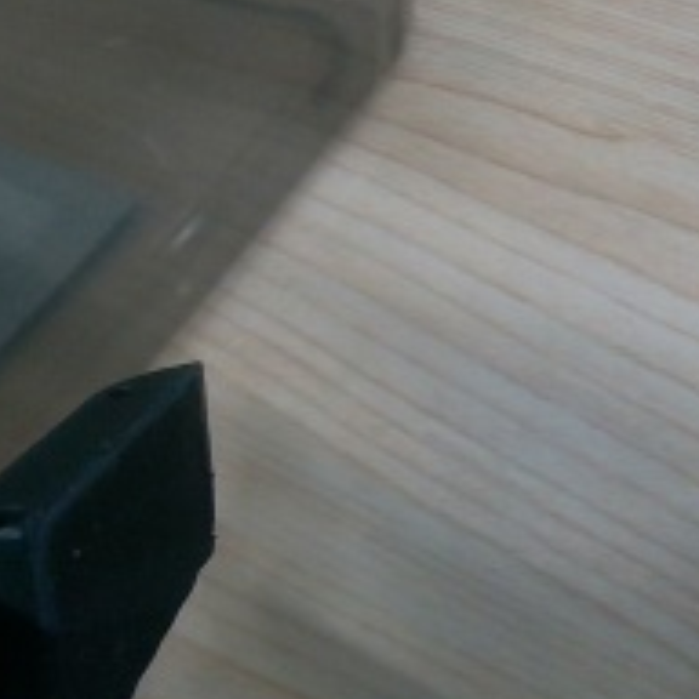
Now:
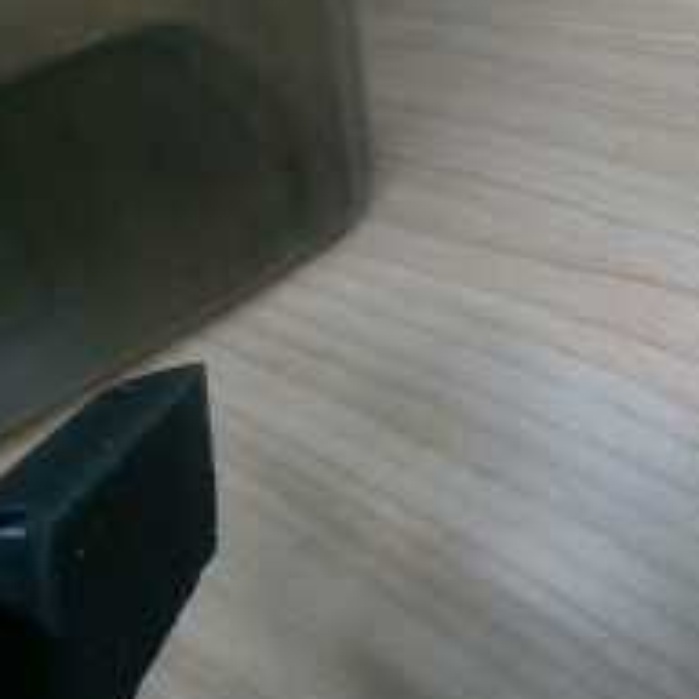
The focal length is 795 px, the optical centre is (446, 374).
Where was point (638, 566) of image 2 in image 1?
[392, 320]
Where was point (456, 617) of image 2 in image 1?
[221, 360]
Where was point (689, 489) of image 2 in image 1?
[450, 259]
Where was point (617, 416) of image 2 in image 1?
[396, 200]
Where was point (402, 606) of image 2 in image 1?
[173, 352]
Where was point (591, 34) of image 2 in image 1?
out of view
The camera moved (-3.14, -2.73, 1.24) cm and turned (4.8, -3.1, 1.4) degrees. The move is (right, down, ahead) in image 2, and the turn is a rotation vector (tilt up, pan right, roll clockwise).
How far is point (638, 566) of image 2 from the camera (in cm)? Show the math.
In image 1: (392, 320)
Lens distortion: small
With the camera's turn undone = (392, 320) rotated by (-4.8, 3.1, -1.4) degrees = (435, 388)
Shift in x = 435 - 638 = -203 px
Pixels from centre = 435 - 446 = -11 px
Depth = (focal length * move right - pixels from centre * move ahead) / shift = (795 * (-3.14) - (-11) * 1.24) / (-203) = (-2496.3 - (-13.64)) / (-203) = -2482.66 / (-203) = 12.2 cm
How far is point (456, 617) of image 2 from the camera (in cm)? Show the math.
In image 1: (221, 360)
Lens distortion: small
With the camera's turn undone = (221, 360) rotated by (-4.8, 3.1, -1.4) degrees = (267, 431)
Shift in x = 267 - 456 = -189 px
Pixels from centre = 267 - 446 = -179 px
Depth = (focal length * move right - pixels from centre * move ahead) / shift = (795 * (-3.14) - (-179) * 1.24) / (-189) = (-2496.3 - (-221.96)) / (-189) = -2274.34 / (-189) = 12.0 cm
